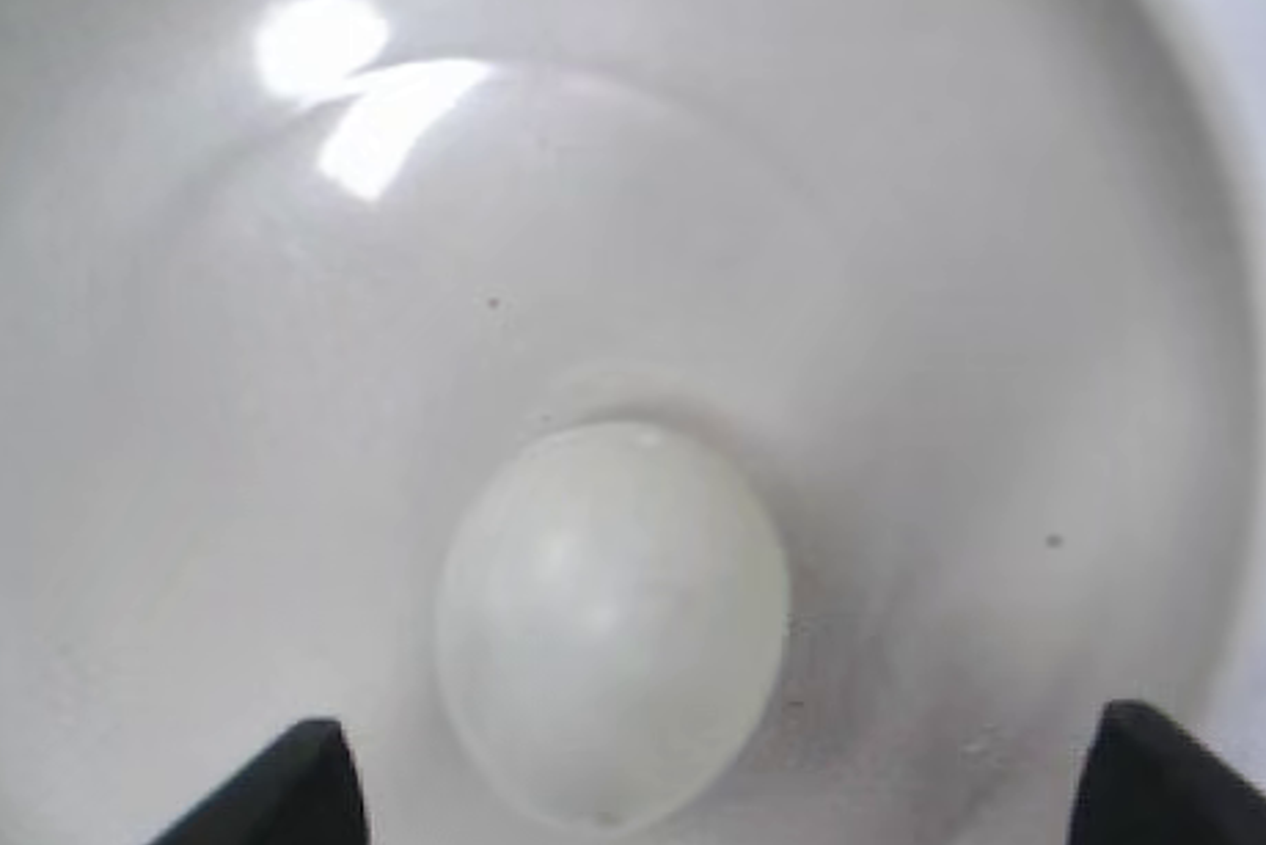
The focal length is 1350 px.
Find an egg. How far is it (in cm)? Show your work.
Position in the image: (615, 623)
Endpoints: (440, 577), (776, 673)
Apparent size = sqrt((776 - 440)^2 + (673 - 577)^2) = 349 px
Actual size ≈ 5.8 cm
Depth = focal length * actual size / apparent size = 1350 * 5.8 / 349 = 22.4 cm
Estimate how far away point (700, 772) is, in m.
0.228
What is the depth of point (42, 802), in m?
0.230
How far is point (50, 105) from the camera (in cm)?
21.1
